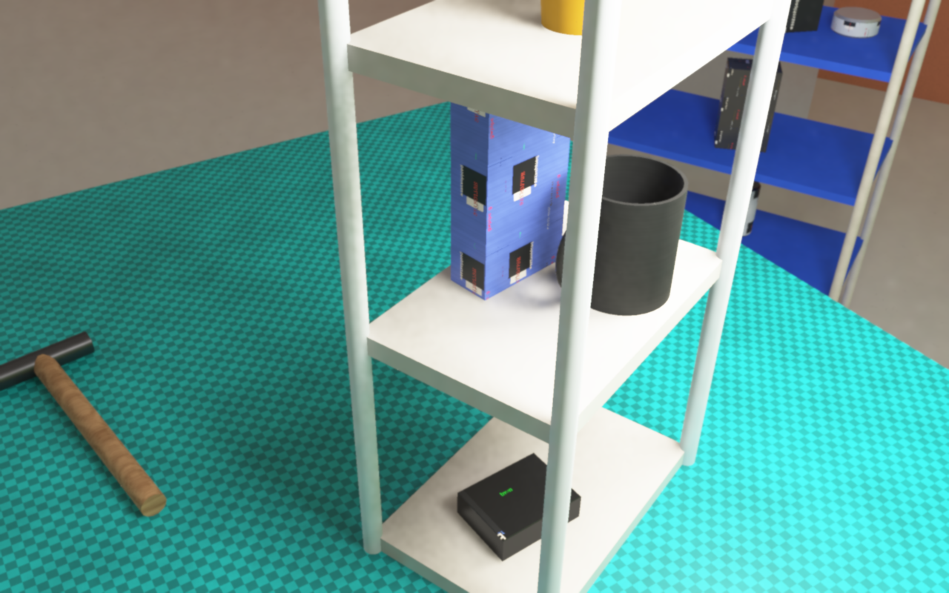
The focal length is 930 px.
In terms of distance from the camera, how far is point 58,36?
382.6 cm

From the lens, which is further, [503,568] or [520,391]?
[503,568]

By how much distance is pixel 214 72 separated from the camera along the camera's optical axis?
352.9cm

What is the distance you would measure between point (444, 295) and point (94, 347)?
53.8 centimetres

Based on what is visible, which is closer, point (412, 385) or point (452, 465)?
point (452, 465)

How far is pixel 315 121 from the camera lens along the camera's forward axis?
124.87 inches

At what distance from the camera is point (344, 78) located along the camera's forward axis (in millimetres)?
580

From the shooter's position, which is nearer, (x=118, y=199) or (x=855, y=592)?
(x=855, y=592)

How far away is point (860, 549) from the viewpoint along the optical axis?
2.785 feet

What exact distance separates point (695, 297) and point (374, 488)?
0.32 meters

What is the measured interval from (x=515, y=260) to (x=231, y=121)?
2.63 m

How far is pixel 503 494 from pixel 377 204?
635 millimetres

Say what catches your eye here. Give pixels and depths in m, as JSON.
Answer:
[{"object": "mug", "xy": [635, 235], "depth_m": 0.684}]

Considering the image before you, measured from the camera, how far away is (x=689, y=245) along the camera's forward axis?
814 millimetres

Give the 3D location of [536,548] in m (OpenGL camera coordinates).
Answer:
(0.055, -0.224, -0.824)

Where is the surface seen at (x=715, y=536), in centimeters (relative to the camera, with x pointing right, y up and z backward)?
(22.4, -22.3, -86.0)

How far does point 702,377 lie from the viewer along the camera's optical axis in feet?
2.85

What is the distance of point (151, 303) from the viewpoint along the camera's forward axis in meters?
1.15
